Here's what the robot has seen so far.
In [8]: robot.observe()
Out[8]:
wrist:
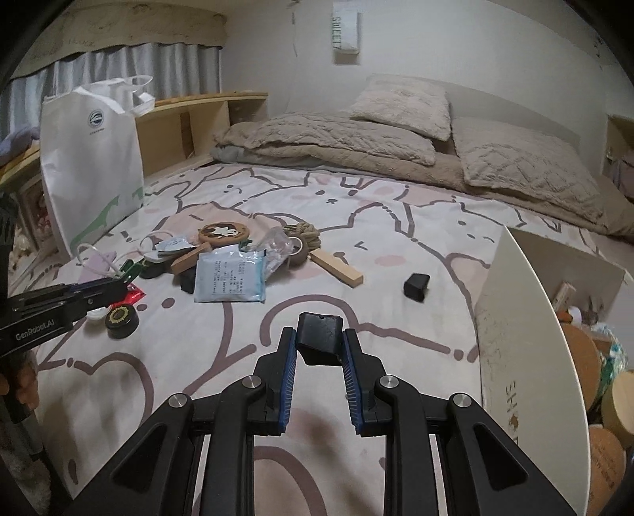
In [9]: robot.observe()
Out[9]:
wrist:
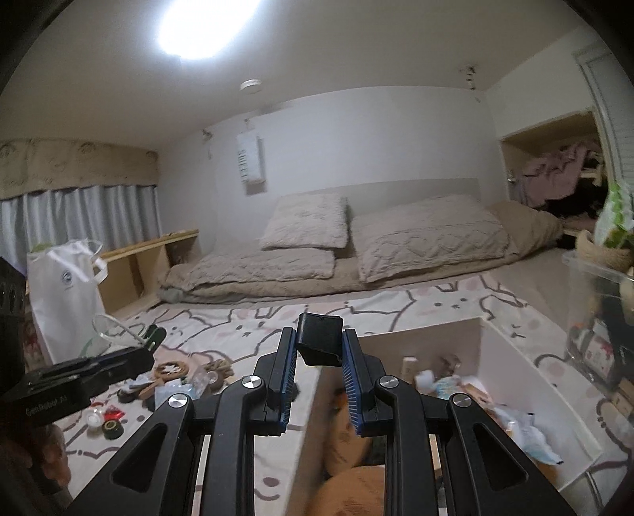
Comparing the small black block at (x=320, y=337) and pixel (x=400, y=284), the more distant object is pixel (x=400, y=284).
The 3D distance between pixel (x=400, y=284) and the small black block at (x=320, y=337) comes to 792 mm.
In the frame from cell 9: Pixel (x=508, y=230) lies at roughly 818 mm from the camera.
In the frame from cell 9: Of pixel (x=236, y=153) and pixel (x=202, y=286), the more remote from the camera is pixel (x=236, y=153).
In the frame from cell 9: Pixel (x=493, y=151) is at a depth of 1052 mm.
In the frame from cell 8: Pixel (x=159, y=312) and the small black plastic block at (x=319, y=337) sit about 257 mm from each other.
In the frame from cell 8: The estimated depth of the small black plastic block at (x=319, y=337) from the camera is 114 mm.
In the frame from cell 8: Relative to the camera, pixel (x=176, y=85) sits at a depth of 768 mm.
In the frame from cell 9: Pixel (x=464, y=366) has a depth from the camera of 339 mm.
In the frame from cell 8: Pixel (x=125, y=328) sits 221 mm from the camera.
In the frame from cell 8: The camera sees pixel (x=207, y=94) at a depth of 698 mm.
